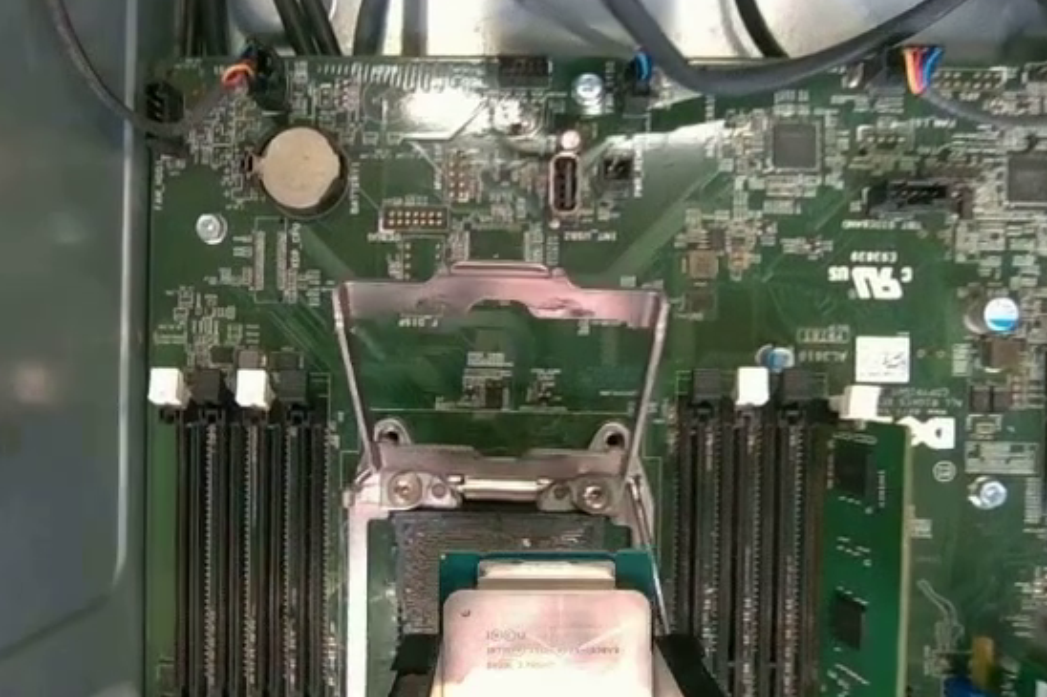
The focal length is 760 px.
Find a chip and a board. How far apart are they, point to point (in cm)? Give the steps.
Chip: at (1030, 168), depth ≈ 18.5 cm
Board: at (826, 230), depth ≈ 18.7 cm
Gap in the image plane ≈ 5.2 cm
Depth gap = 18.7 - 18.5 = 0.2 cm
Straight-line distance = √(gap in the image plane² + depth gap²) = √(5.2² + 0.2²) = 5.2 cm
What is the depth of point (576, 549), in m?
0.181
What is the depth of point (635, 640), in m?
0.154
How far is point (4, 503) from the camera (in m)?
0.144
